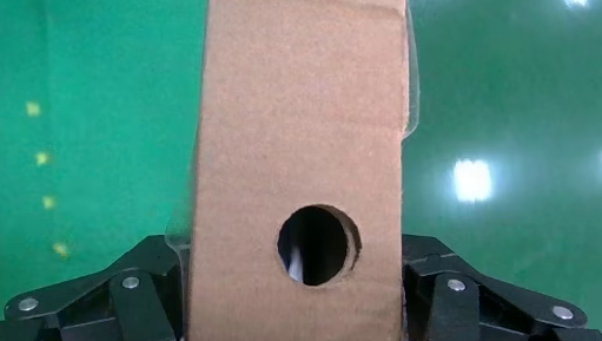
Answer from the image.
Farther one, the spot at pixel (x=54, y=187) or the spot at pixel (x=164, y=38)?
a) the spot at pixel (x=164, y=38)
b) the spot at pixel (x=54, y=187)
a
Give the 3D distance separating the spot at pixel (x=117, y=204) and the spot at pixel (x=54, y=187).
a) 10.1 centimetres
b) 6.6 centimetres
b
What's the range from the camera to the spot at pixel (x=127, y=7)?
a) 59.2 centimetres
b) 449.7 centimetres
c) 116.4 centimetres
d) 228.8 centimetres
a
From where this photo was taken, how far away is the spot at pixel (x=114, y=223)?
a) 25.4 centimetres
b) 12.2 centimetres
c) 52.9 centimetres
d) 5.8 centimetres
c
